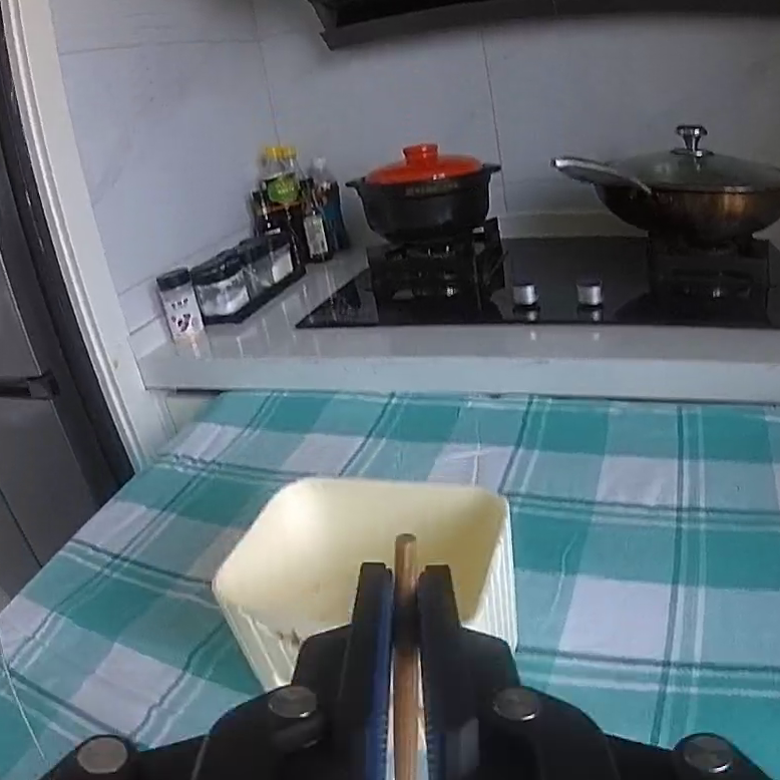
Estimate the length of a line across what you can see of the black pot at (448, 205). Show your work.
Actual size ≈ 19.4 cm
Edges: (365, 213), (488, 199)
Size in pixels = sqrt((488 - 365)^2 + (213 - 199)^2) = 124 px
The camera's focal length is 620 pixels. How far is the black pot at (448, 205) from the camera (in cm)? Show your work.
Depth = focal length * actual size / size in pixels = 620 * 19.4 / 124 = 97.0 cm
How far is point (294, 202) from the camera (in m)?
1.172
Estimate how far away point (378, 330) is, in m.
0.841
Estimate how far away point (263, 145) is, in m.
1.201
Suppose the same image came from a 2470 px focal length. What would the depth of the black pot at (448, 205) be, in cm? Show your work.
Depth = focal length * actual size / size in pixels = 2470 * 19.4 / 124 = 386.4 cm
